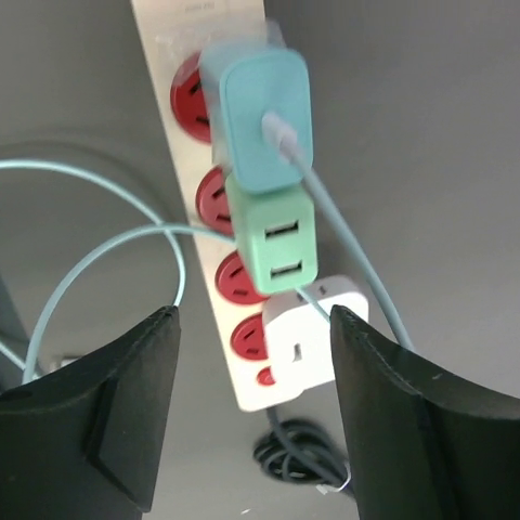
To crop the teal plug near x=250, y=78 out of this picture while leaving the power strip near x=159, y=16 in, which edge, left or right, should the crop come from?
Answer:
Right
If the power strip were pushed to the right in the image, would it end up nearer the photo's centre?
Answer:
Yes
